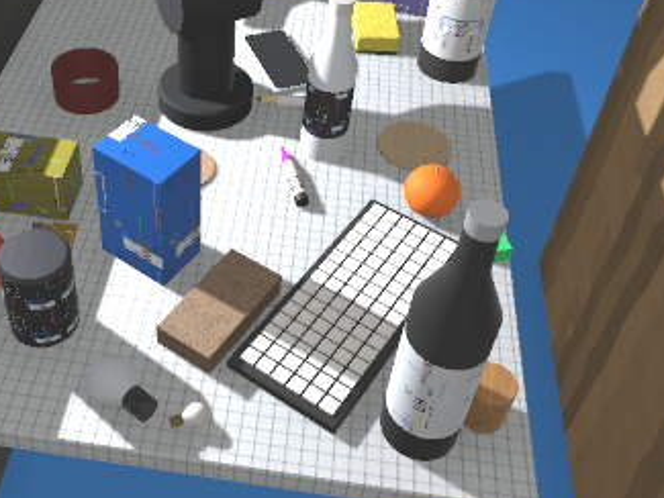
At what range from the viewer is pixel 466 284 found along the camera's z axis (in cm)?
71.7

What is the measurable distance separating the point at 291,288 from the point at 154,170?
22.1 cm

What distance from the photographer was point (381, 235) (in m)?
1.046

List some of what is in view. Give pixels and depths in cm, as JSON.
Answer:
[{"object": "can", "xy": [37, 286], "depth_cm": 82.9}, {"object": "coaster", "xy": [413, 145], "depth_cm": 118.3}, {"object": "box", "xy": [219, 311], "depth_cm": 92.8}]

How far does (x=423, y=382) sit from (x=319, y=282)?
23.3cm

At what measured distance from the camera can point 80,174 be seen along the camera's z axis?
3.454 ft

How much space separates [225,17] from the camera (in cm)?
105.9

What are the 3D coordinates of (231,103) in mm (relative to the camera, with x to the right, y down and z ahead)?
(-134, -195, 1156)

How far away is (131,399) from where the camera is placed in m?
0.840

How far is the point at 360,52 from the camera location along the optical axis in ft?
4.325

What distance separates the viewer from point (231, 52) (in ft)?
3.692

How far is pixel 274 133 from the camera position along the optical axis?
3.859 ft

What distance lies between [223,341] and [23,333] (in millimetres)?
206

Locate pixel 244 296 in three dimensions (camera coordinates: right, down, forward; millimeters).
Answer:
(-95, 51, 945)
